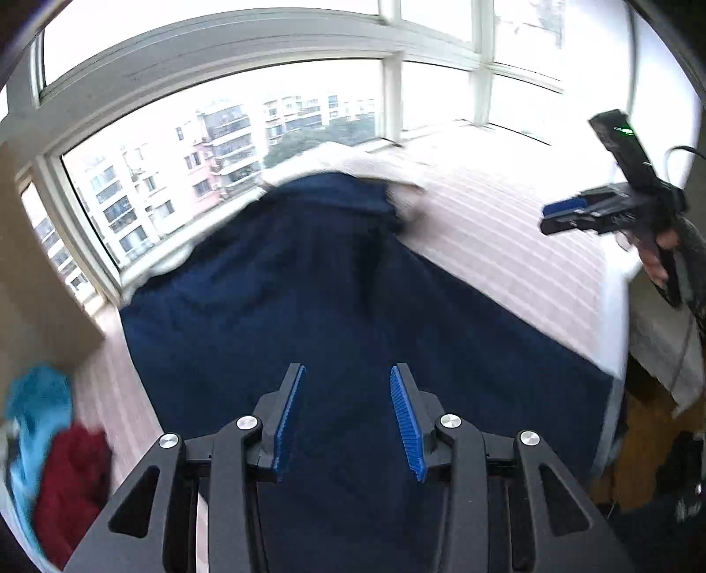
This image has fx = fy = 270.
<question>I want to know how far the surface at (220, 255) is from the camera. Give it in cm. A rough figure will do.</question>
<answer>Its depth is about 33 centimeters.</answer>
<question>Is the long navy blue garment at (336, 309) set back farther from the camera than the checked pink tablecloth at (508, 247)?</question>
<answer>No.</answer>
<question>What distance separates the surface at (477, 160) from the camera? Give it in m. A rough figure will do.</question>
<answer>It's about 0.59 meters away.</answer>
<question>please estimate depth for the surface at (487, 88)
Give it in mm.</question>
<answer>856 millimeters or so.</answer>
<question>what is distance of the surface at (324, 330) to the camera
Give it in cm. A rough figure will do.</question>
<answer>26 centimeters, roughly.</answer>
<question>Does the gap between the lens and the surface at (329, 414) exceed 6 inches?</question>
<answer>Yes.</answer>
